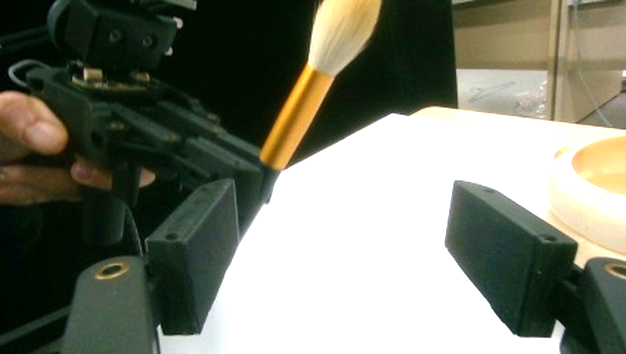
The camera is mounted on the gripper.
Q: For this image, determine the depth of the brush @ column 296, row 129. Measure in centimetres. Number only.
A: 13.4
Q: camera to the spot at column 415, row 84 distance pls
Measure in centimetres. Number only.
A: 136.7
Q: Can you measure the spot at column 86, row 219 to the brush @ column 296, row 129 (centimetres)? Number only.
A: 16.0
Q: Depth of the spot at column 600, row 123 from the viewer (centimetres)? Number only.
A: 149.8
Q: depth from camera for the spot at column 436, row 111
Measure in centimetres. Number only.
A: 63.3
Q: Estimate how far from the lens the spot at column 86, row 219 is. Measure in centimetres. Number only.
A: 20.2
